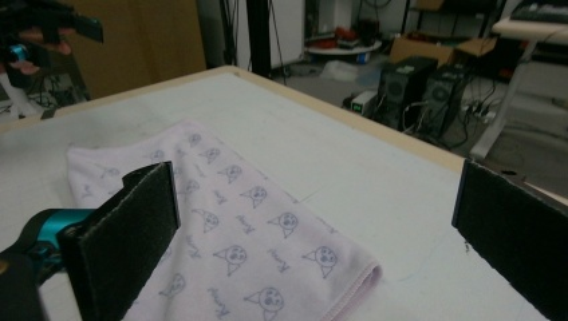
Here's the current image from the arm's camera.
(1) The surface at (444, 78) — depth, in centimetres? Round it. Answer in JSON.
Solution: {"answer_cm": 158}
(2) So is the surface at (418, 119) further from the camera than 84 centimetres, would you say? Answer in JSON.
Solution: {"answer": true}
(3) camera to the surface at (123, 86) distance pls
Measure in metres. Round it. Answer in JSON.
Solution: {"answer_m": 1.83}
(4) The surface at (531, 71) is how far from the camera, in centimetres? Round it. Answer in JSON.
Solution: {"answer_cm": 144}
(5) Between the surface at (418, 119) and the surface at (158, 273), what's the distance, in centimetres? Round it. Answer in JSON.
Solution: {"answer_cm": 177}
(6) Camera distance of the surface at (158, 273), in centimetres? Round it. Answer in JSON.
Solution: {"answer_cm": 26}
